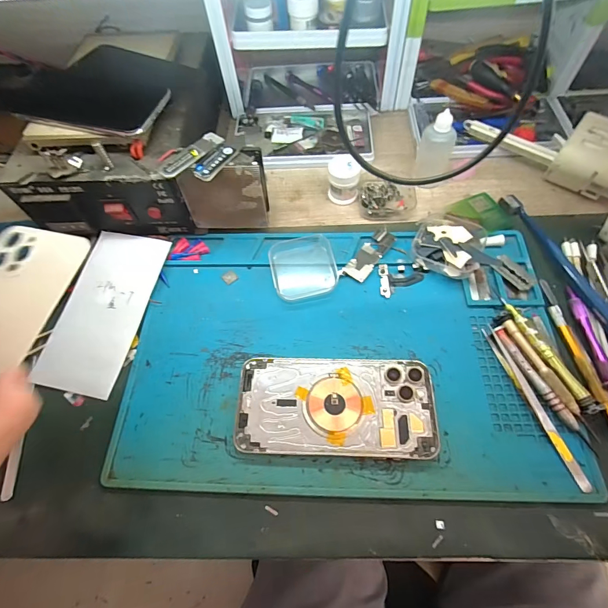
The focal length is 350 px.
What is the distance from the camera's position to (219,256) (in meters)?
0.37

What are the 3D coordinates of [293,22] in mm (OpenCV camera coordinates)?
(-12, -321, 401)

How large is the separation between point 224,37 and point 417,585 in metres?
0.77

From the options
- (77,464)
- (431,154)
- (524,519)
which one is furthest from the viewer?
(431,154)

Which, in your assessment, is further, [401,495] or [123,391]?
[123,391]

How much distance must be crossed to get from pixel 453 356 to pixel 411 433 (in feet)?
0.26

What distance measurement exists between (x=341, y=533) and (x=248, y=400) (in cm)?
11.9

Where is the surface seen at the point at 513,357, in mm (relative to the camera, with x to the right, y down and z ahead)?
(177, 45, 296)

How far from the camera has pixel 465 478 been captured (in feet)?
0.86

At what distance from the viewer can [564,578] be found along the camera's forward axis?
408 millimetres

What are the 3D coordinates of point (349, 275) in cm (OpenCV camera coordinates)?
(4.5, -2.8, 35.0)

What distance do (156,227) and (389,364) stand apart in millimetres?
275

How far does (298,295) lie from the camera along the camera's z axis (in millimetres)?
344

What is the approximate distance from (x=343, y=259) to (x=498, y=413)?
19.3 cm

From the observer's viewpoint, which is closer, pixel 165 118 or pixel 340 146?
pixel 165 118

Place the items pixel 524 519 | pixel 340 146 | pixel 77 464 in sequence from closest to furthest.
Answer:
1. pixel 524 519
2. pixel 77 464
3. pixel 340 146

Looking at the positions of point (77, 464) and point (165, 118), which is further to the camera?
point (165, 118)

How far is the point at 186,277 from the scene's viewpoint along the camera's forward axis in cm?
36.3

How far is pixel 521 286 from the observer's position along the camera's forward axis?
1.092ft

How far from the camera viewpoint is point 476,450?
272mm

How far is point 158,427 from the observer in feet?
0.96

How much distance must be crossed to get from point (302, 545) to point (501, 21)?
637 mm

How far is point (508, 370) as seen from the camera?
297mm
